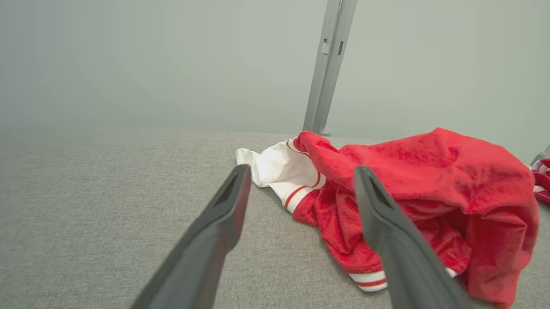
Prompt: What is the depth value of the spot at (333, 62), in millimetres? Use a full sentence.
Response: The spot at (333, 62) lies at roughly 698 mm from the camera.

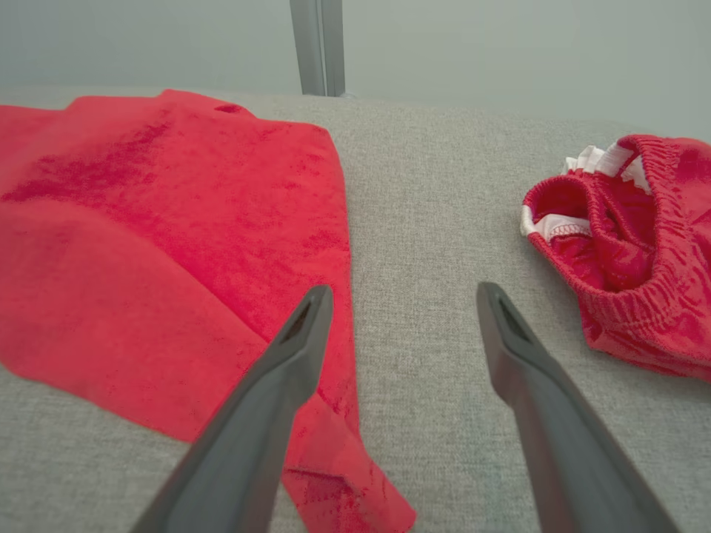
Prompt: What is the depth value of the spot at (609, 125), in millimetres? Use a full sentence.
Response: The spot at (609, 125) lies at roughly 327 mm from the camera.

